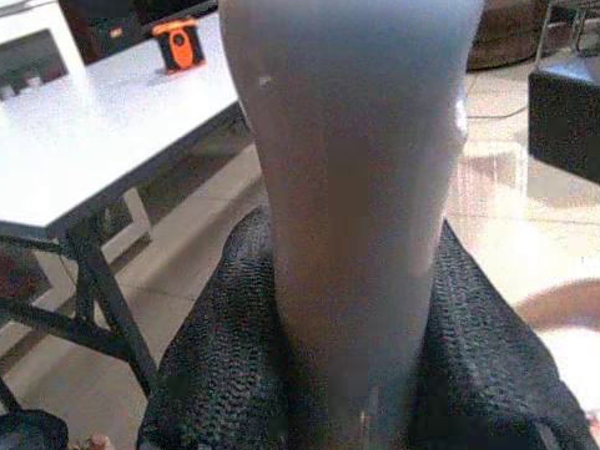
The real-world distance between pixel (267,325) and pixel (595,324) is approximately 64.6 centimetres.
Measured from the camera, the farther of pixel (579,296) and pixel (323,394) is pixel (579,296).
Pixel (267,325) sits 6.2 centimetres from the camera.
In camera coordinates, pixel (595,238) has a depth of 123.4 centimetres.
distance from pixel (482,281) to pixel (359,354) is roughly 2.1 centimetres
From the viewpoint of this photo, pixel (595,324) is 59.8 centimetres away.
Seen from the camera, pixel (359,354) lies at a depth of 5.9 centimetres.
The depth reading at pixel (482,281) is 6.8 centimetres.
